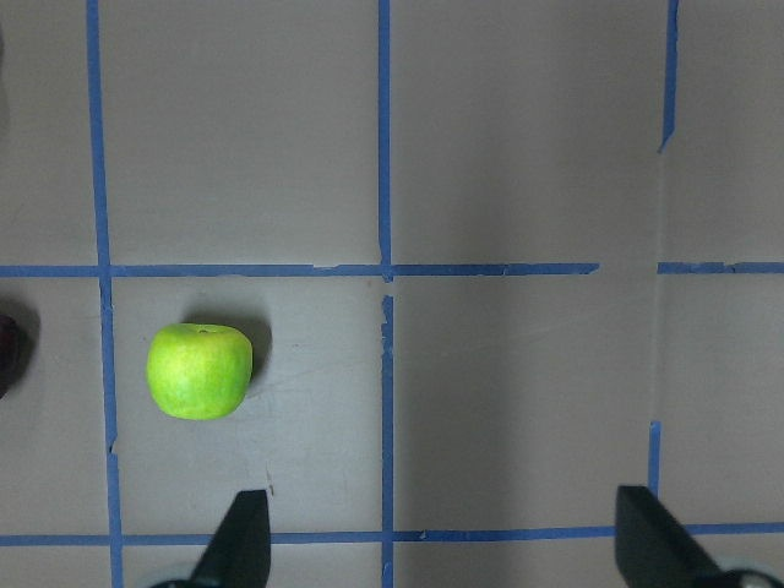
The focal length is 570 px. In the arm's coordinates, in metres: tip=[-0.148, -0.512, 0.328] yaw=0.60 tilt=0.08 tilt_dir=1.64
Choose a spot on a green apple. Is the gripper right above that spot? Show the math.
Green apple: pixel (200, 364)
Going straight down, the gripper lands at: (397, 345)
Error right in the image ≈ -0.149 m
Error up in the image ≈ -0.001 m
Image right, in the arm's axes = (cos(yaw), sin(yaw)) = (cos(0.60), sin(0.60)) = (0.825, 0.565)
Image up, in the arm's axes = (-sin(yaw), cos(yaw)) = (-0.565, 0.825)
Move = error right × image right + error up × image up = -0.149 × (0.825, 0.565) + (-0.001) × (-0.565, 0.825) = (-0.122, -0.085) m
Target = tip + move = (-0.148, -0.512) + (-0.122, -0.085) = (-0.270, -0.597) m
Length of the move = √((-0.122)² + (-0.085)²) = 0.149 m
Lined up (within 0.02 m)? 0.149 ≥ 0.02, so no
